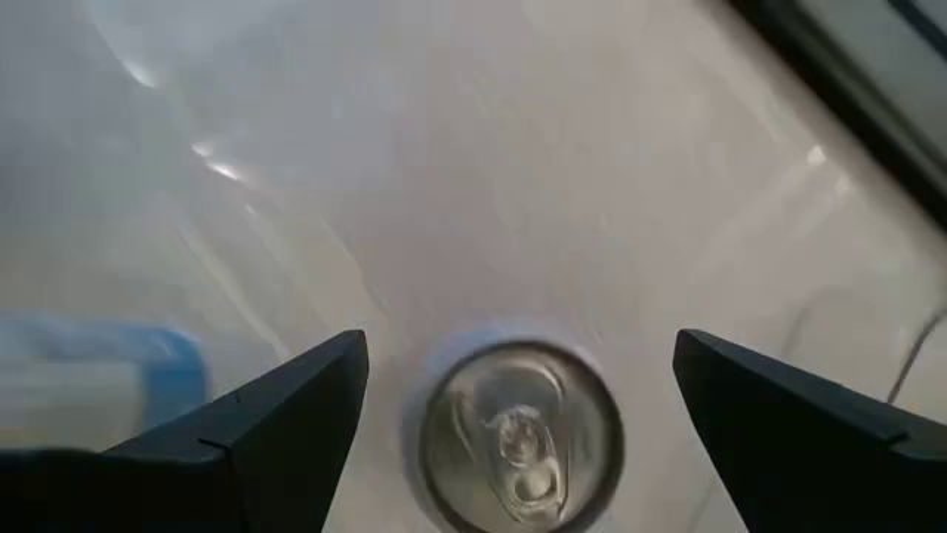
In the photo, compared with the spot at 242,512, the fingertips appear higher.
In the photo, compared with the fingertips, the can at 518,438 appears lower.
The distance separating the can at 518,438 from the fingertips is 16cm.
